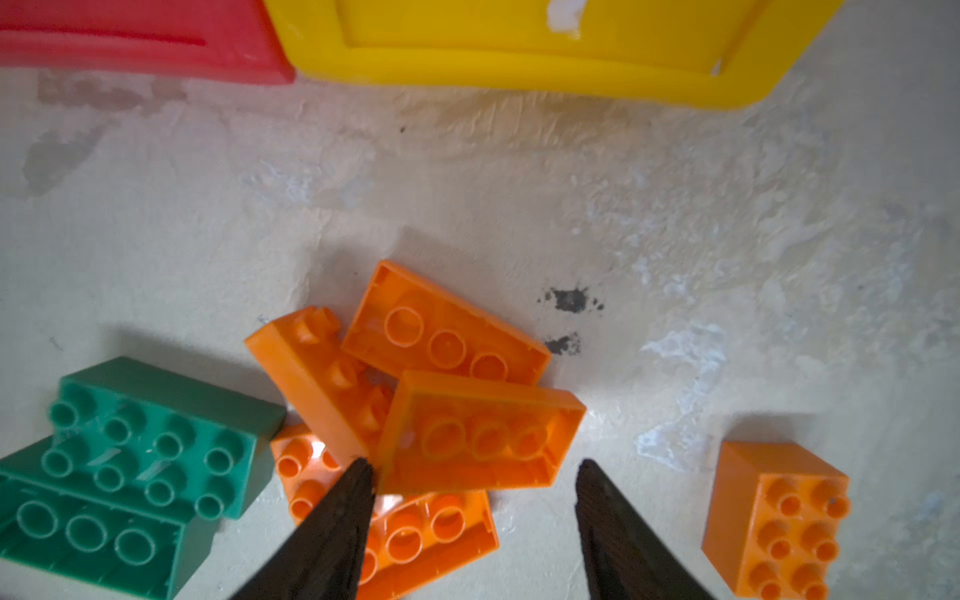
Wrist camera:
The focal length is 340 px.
Does nudging the orange lego at (778, 503) toward the right edge of the picture mean closing in on the green brick at (155, 432) sideways?
Answer:
no
If the arm must stay on the far side of the orange lego at (778, 503) from the green brick at (155, 432), which side of the orange lego at (778, 503) should it be on, right or left?
Answer:
right
